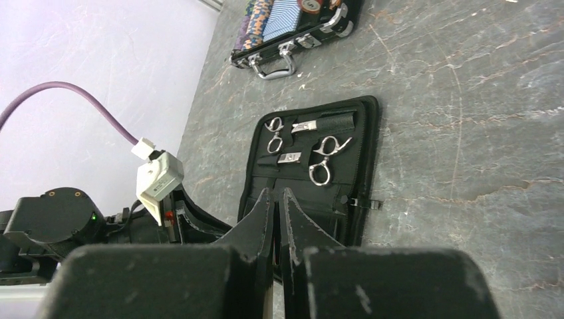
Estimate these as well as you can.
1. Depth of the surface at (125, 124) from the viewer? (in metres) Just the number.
0.809
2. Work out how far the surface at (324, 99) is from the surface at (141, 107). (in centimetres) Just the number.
65.8
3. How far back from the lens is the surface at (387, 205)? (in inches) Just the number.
10.0
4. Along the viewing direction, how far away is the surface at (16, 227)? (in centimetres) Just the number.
25.0
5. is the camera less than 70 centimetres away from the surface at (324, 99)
yes
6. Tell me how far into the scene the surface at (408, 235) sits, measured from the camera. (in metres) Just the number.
0.233
